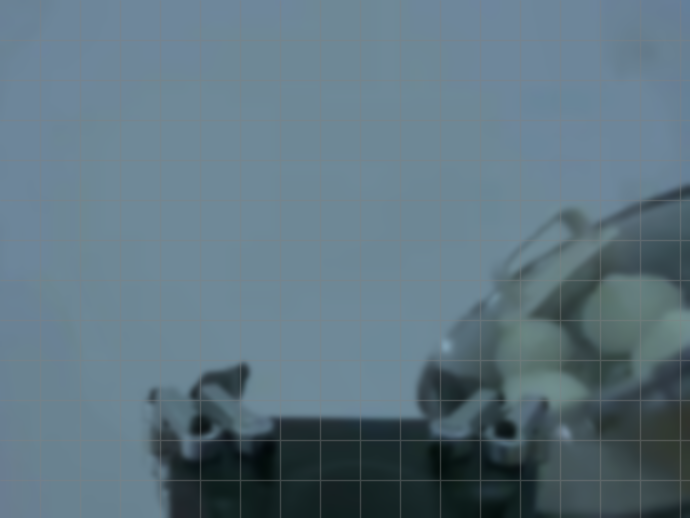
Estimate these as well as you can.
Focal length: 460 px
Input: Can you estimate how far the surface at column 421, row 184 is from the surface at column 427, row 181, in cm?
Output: I'd say 1.0 cm.
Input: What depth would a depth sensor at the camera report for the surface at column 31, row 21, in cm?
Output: 58.1 cm or so.
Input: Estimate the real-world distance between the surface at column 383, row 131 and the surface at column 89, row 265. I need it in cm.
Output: Somewhere around 45.1 cm.
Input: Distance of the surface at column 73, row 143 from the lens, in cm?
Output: Depth: 61.0 cm.
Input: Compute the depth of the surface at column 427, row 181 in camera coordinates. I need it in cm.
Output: I'd estimate 66.1 cm.
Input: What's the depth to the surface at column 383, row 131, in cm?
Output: Depth: 65.1 cm.
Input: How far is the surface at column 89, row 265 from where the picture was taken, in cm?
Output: I'd say 62.2 cm.
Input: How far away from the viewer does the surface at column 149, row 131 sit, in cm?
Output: Roughly 61.9 cm.
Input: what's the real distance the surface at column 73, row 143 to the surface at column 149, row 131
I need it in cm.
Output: About 10.4 cm apart.
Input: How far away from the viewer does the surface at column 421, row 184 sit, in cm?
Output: I'd say 66.1 cm.
